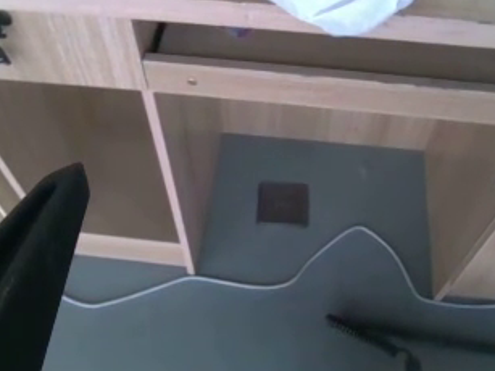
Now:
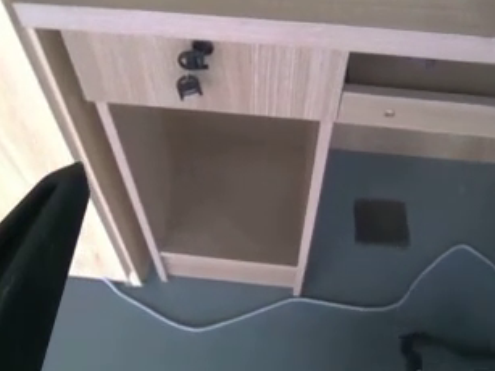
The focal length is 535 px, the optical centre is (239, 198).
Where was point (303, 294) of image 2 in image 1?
[198, 273]
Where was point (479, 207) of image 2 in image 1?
[379, 190]
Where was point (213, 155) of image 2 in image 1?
[114, 139]
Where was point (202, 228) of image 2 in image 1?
[96, 207]
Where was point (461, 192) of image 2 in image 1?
[363, 176]
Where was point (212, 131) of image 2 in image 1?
[115, 116]
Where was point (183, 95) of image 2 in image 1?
out of view
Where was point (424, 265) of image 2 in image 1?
[320, 245]
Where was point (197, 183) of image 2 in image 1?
[96, 164]
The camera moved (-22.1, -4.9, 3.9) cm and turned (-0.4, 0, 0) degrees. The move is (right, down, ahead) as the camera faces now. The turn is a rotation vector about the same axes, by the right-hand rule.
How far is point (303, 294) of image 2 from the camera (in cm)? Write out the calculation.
Match in image 1: (198, 273)
Lens distortion: small
With the camera's turn undone = (198, 273) rotated by (0.4, 0, 0) degrees = (198, 269)
Shift in x = 198 - 303 = -105 px
Pixels from centre = 198 - 239 = -41 px
Depth = (focal length × move right - pixels from centre × move ahead) / shift = (535 × (-22.1) - (-41) × 3.9) / (-105) = (-11823.5 - (-159.9)) / (-105) = -11663.6 / (-105) = 111.1 cm
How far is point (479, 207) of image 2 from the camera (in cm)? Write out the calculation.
Match in image 1: (379, 190)
Lens distortion: small
With the camera's turn undone = (379, 190) rotated by (0.4, 0, 0) degrees = (379, 186)
Shift in x = 379 - 479 = -100 px
Pixels from centre = 379 - 239 = 140 px
Depth = (focal length × move right - pixels from centre × move ahead) / shift = (535 × (-22.1) - 140 × 3.9) / (-100) = (-11823.5 - 546) / (-100) = -12369.5 / (-100) = 123.7 cm
